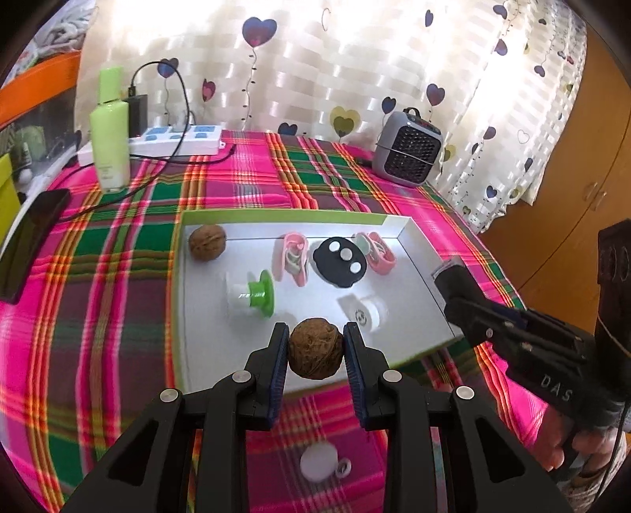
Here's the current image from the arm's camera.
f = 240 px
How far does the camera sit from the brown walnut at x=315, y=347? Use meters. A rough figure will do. 0.10
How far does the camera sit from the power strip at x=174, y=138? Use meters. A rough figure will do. 0.28
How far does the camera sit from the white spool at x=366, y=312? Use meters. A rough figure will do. 0.17
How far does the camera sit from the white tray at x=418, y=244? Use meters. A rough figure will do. 0.26
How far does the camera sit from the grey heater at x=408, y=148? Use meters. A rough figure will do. 0.36
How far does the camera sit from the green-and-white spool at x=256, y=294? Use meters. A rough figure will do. 0.16
